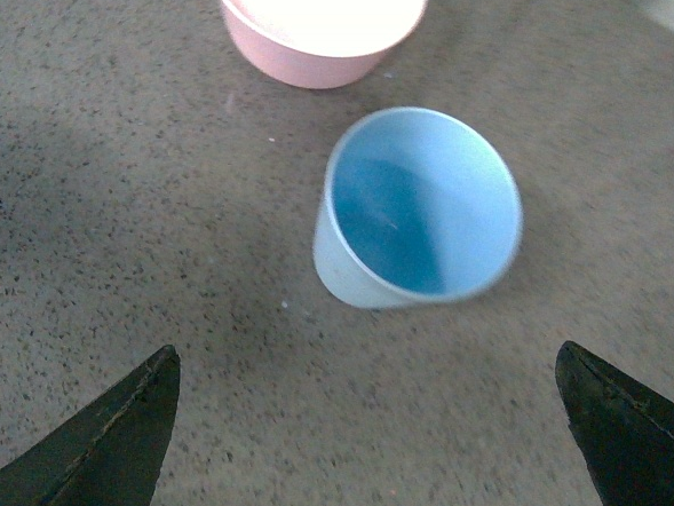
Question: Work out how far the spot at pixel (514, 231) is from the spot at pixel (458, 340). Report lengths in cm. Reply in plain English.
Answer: The distance of the spot at pixel (514, 231) from the spot at pixel (458, 340) is about 8.8 centimetres.

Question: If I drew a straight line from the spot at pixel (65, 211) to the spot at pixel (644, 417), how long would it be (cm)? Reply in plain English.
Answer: The 3D distance between the spot at pixel (65, 211) and the spot at pixel (644, 417) comes to 23.0 centimetres.

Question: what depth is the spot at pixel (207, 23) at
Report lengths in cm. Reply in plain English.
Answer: The estimated depth of the spot at pixel (207, 23) from the camera is 26.6 centimetres.

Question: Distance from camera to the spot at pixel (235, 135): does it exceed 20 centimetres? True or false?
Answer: true

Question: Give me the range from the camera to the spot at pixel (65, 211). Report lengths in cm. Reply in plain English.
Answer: From the look of it, the spot at pixel (65, 211) is 21.2 centimetres from the camera.

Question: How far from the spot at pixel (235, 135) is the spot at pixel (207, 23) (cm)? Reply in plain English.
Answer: The vector from the spot at pixel (207, 23) to the spot at pixel (235, 135) has a length of 7.7 centimetres.

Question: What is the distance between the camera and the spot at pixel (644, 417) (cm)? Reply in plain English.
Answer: The picture puts the spot at pixel (644, 417) at a depth of 7.6 centimetres.

